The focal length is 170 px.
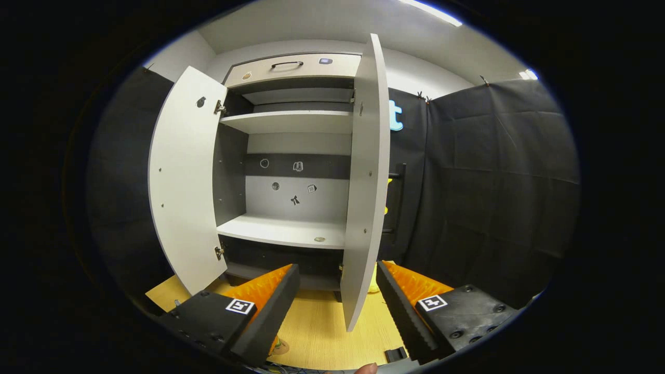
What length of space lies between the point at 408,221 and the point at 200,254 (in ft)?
3.953

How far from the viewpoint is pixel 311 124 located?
58.3 cm

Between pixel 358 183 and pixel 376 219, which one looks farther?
pixel 358 183

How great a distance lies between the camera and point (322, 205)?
771mm

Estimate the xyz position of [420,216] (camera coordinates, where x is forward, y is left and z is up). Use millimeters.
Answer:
(1063, -624, -209)

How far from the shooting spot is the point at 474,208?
683 millimetres

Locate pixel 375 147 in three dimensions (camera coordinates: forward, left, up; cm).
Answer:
(22.8, -6.1, 7.2)

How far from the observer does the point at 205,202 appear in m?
0.422

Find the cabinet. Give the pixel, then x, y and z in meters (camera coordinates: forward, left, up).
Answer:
[291, 156], at (0.730, 0.193, 0.182)

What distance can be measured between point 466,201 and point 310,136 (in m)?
0.947

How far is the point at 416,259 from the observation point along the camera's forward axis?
1.051 meters

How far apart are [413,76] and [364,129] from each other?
139.1 cm

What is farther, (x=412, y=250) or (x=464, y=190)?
(x=412, y=250)

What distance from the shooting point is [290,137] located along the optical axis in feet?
2.348

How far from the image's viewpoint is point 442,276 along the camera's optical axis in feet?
2.595

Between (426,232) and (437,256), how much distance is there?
224 millimetres

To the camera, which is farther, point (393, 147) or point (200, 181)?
point (393, 147)

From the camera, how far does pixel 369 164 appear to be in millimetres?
259
